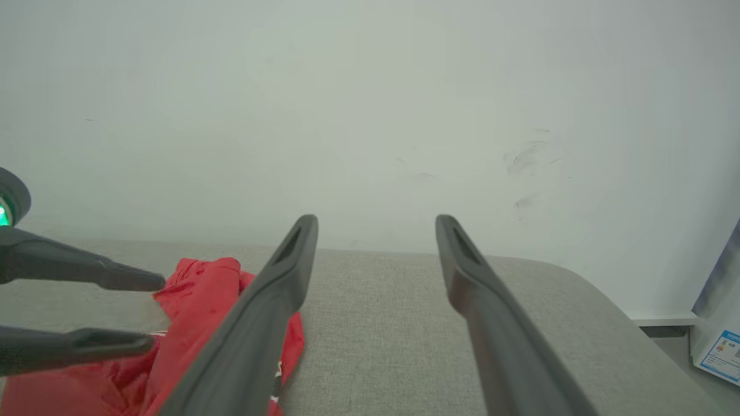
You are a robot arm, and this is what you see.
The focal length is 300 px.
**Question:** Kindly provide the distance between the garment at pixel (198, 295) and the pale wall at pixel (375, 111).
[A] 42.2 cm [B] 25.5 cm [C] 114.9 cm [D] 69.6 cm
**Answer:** [A] 42.2 cm

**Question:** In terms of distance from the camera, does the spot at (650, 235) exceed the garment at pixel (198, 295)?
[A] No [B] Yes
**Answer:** [B] Yes

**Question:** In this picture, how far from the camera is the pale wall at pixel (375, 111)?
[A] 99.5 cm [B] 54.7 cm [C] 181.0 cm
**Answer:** [B] 54.7 cm

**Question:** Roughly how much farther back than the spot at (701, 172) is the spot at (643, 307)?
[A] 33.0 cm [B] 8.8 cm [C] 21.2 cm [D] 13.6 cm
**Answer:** [D] 13.6 cm

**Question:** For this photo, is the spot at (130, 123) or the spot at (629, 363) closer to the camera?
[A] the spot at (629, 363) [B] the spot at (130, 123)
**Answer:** [A] the spot at (629, 363)

